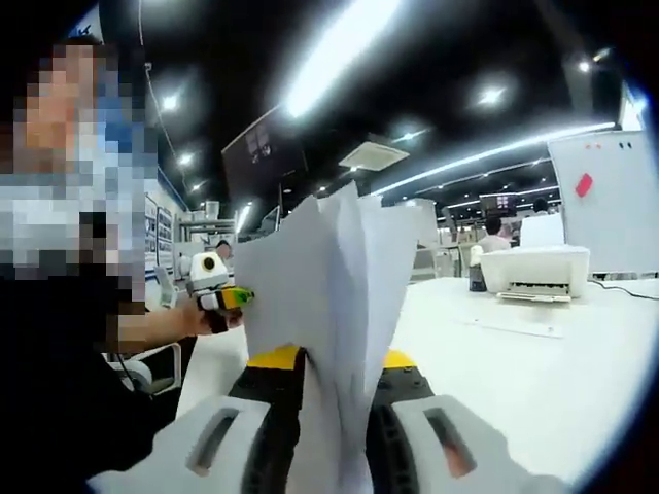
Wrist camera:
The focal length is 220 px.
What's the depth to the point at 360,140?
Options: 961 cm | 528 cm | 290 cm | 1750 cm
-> 290 cm
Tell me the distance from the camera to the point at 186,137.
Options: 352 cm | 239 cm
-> 239 cm
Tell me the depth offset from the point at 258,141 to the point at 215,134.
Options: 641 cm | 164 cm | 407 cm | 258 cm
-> 164 cm
